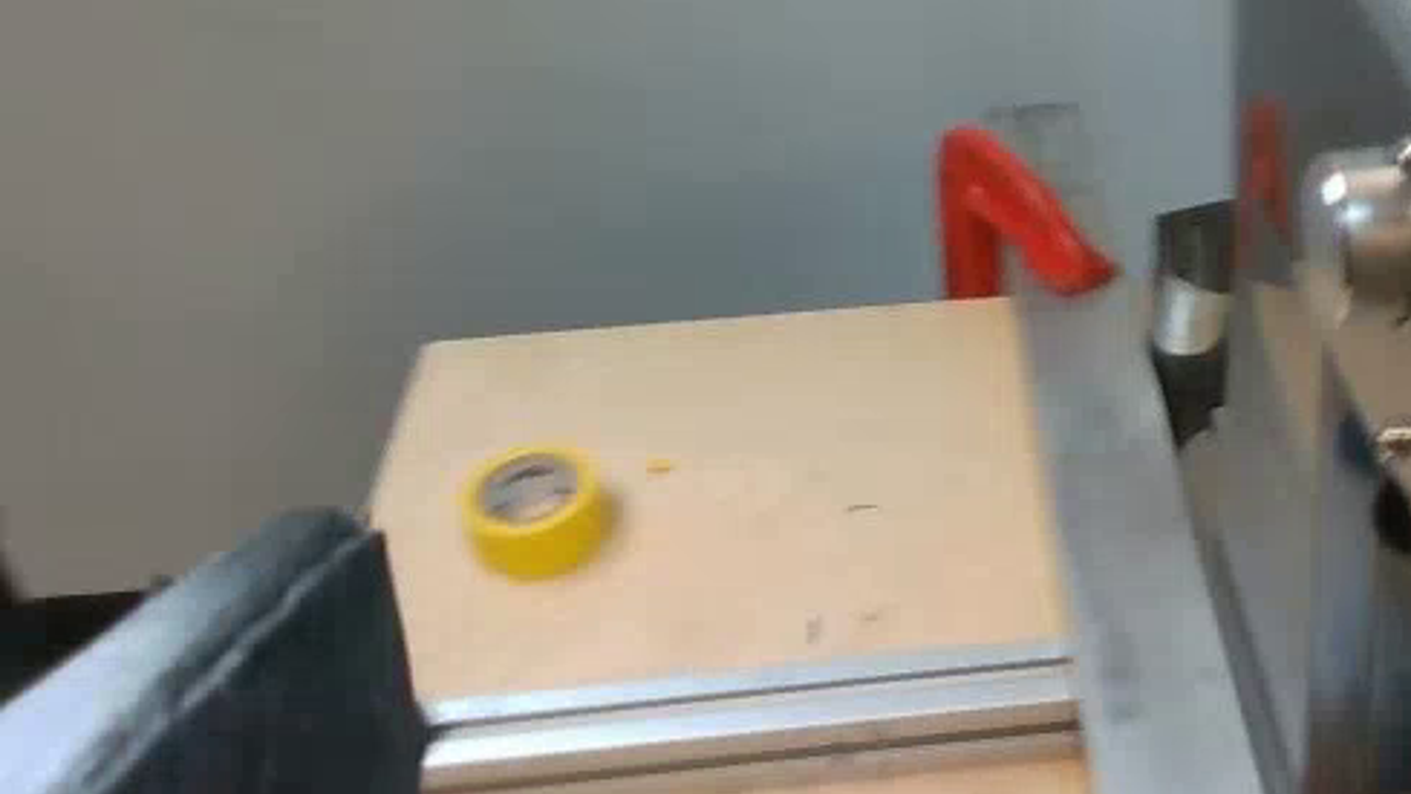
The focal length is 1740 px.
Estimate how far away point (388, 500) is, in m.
0.751
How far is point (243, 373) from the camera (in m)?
1.049
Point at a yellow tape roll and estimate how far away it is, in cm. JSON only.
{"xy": [535, 506], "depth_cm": 70.8}
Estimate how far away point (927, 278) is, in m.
1.024
